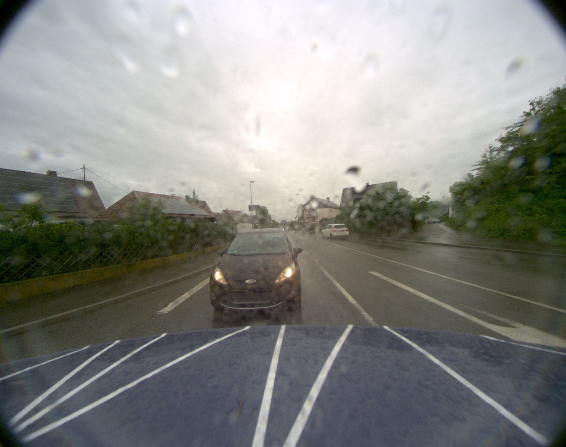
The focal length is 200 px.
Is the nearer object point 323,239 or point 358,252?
point 358,252

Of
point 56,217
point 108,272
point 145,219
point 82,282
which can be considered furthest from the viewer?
point 145,219

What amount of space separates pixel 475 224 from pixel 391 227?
21.8 ft

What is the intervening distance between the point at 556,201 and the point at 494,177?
447 cm

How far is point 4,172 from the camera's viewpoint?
63.7 ft

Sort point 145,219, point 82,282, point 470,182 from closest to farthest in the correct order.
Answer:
point 82,282
point 145,219
point 470,182

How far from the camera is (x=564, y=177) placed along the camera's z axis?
37.8ft

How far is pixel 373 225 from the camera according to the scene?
2236 cm

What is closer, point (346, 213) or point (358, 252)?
point (358, 252)

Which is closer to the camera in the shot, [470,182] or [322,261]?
[322,261]

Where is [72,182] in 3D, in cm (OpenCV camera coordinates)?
(-2539, -518, 2385)

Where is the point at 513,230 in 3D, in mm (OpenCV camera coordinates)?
(13103, 271, 11366)

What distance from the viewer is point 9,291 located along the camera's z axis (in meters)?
4.41

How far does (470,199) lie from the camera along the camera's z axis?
2267 cm

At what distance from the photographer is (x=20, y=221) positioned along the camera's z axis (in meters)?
7.62

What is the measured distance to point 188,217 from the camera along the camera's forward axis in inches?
691

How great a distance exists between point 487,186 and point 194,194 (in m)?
47.5

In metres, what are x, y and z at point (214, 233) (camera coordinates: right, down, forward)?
(-4.45, 0.48, 12.80)

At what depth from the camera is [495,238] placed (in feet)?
40.4

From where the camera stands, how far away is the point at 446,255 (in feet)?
29.7

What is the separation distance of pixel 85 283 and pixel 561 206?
66.4 ft

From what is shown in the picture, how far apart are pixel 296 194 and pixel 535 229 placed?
44.9 m

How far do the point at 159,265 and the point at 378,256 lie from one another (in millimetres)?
9519
